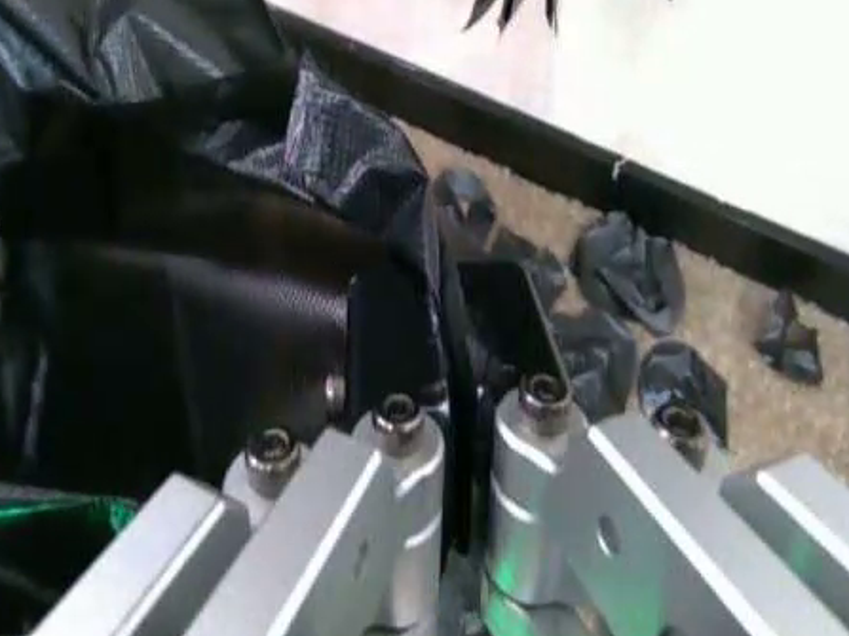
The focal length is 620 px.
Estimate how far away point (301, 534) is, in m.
0.069
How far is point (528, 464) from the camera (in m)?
0.088
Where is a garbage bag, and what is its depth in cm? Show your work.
Location: (787, 344)
Edge pixels: (766, 360), (813, 329)
Size in the image = sqrt((813 - 766)**2 + (360 - 329)**2) = 56 px
True size ~ 4.2 cm
Distance from the camera = focal length * true size / size in the image = 620 * 4.2 / 56 = 46.5 cm
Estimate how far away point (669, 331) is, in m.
0.483
